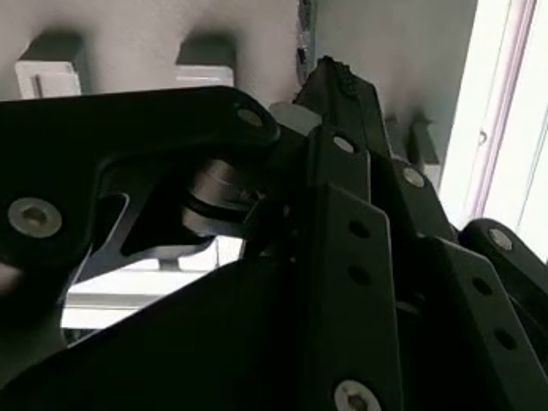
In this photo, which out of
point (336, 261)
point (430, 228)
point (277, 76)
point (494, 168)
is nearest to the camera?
point (336, 261)

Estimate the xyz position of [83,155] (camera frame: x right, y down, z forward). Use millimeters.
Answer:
(-27, -7, 90)

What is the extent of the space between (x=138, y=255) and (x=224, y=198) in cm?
1.8

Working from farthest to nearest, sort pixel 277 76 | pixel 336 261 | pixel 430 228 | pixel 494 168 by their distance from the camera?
1. pixel 494 168
2. pixel 277 76
3. pixel 430 228
4. pixel 336 261

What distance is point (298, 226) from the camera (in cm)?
10.0

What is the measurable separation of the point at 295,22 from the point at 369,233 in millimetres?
109

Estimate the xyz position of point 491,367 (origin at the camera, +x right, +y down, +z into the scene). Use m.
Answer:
(0.028, 0.020, 0.081)

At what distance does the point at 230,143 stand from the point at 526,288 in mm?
59

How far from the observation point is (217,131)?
109mm

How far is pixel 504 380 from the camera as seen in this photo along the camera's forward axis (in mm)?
79

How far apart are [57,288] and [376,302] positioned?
0.040 metres

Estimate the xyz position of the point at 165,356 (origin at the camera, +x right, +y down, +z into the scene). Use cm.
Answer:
(-1.2, 1.7, 7.3)

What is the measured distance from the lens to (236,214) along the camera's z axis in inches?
4.54

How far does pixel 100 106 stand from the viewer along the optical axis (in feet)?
0.330

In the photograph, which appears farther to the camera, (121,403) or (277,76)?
(277,76)

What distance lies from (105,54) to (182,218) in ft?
0.338

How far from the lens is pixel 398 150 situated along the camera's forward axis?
0.679ft

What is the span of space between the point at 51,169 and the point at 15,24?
12.6 cm

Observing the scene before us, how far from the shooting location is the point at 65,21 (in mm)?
189

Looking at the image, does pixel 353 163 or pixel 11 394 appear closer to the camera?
pixel 11 394

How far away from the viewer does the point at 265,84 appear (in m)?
0.201

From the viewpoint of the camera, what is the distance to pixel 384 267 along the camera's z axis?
92 millimetres
